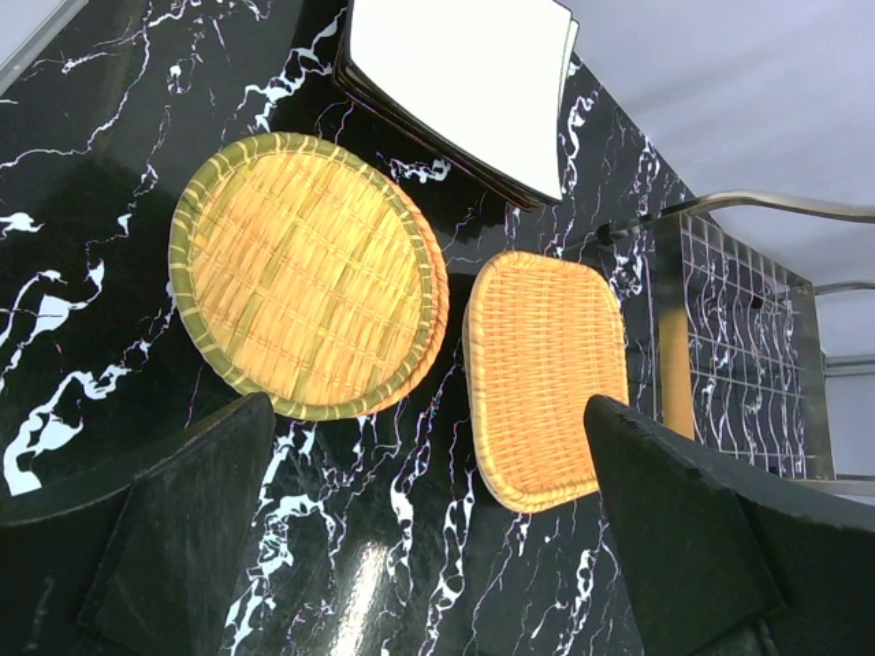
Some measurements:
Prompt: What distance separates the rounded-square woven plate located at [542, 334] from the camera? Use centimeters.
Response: Maybe 46.2 cm.

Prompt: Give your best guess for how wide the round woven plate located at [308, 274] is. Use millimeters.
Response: I'd put it at 191 mm.

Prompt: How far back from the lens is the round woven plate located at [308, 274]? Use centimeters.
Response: I'd estimate 33.9 cm.

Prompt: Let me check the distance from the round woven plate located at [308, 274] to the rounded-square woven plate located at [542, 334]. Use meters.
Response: I get 0.215 m.

